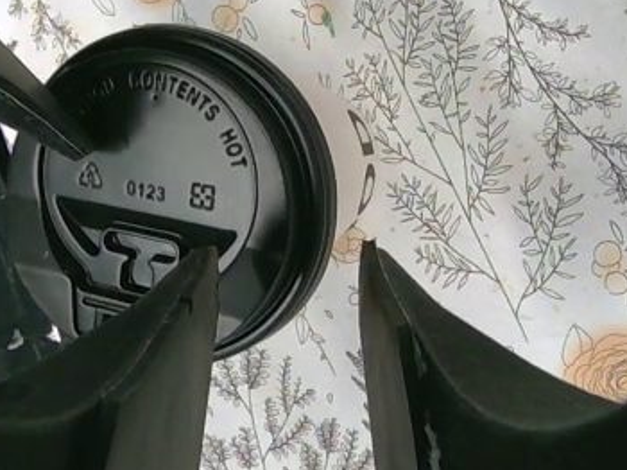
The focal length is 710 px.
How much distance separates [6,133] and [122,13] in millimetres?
94

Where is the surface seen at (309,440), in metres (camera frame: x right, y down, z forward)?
(-0.002, 0.087, 0.310)

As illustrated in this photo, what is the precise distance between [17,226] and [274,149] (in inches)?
3.10

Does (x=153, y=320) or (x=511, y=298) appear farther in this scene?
(x=511, y=298)

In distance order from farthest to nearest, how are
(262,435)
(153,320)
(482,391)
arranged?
(262,435)
(153,320)
(482,391)

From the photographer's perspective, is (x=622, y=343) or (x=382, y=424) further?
(x=622, y=343)

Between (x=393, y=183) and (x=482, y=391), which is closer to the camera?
(x=482, y=391)

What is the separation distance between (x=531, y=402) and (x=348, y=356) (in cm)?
22.5

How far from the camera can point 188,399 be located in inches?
4.38

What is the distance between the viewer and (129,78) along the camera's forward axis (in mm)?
166

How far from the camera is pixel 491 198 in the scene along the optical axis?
0.860 feet

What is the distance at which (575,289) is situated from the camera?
25.7 centimetres

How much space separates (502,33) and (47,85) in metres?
0.16

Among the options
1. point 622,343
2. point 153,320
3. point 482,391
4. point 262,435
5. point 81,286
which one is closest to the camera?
point 482,391

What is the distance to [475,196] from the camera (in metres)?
0.26

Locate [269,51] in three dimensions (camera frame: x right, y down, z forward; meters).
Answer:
(-0.018, -0.076, 0.286)

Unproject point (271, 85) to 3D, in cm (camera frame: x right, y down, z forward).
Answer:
(-1.0, -3.5, 16.2)

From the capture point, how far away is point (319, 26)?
0.28 meters

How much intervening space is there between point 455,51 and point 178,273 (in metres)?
0.17

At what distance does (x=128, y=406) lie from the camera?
7.3 cm

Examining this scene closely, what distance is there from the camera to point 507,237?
0.26m

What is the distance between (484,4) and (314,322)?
0.469ft

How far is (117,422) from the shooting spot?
6.9 cm
